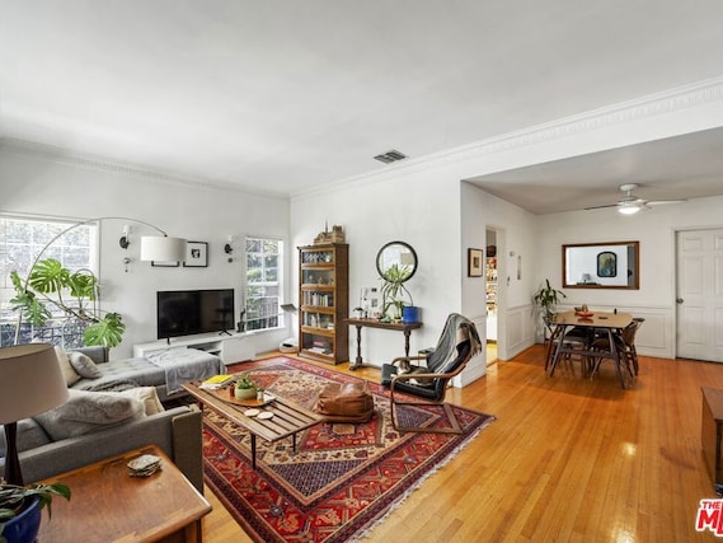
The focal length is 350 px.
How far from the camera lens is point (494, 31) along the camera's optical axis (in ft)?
7.03

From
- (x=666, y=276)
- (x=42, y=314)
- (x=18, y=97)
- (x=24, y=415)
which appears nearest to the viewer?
(x=24, y=415)

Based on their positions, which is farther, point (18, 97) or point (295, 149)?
point (295, 149)

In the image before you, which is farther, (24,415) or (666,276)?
(666,276)

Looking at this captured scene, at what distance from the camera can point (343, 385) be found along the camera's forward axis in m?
3.50

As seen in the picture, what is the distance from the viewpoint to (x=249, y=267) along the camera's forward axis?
5.92 meters

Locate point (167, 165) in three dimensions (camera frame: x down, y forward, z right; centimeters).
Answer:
(-142, 462, -263)

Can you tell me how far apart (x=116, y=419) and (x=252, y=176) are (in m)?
4.01

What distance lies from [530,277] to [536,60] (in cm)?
493

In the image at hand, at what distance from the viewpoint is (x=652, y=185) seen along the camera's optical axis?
4652 millimetres

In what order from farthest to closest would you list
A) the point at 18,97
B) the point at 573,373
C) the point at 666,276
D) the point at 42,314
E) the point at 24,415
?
the point at 666,276, the point at 573,373, the point at 42,314, the point at 18,97, the point at 24,415

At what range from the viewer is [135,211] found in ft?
15.2

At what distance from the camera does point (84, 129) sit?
3.43 m

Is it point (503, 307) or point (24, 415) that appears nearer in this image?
point (24, 415)

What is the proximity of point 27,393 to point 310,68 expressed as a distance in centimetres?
242

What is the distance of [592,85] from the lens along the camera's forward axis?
9.08ft

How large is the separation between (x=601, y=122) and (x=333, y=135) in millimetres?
2516

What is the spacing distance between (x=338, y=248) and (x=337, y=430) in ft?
9.69

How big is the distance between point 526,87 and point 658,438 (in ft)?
10.2

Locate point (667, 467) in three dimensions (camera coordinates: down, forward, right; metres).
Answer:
(1.42, 2.60, 2.21)

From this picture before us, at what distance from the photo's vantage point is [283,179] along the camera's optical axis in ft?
17.7

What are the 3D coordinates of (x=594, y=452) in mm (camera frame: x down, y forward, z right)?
(1424, 2810, 1827)

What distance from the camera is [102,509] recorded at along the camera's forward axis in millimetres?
1345
